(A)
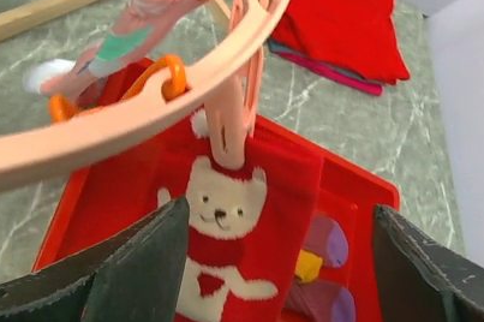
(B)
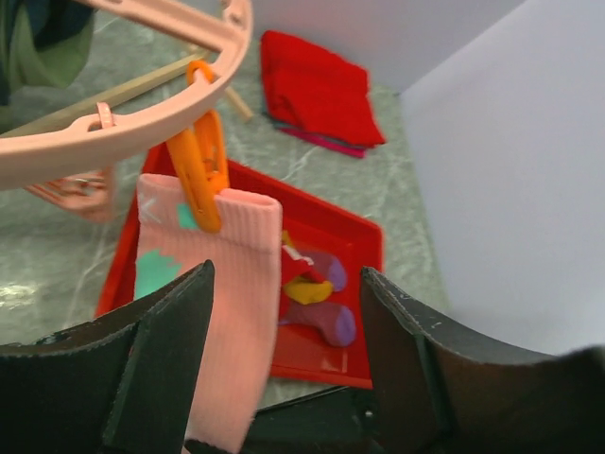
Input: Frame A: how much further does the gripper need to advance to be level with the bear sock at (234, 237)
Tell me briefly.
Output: About 0.022 meters, forward only.
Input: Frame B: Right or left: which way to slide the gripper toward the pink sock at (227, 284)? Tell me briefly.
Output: Left, as far as I can tell.
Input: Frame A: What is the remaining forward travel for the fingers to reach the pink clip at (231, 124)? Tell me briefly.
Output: About 0.037 meters along the axis.
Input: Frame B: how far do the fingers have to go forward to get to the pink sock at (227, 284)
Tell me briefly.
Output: Approx. 0.029 meters.
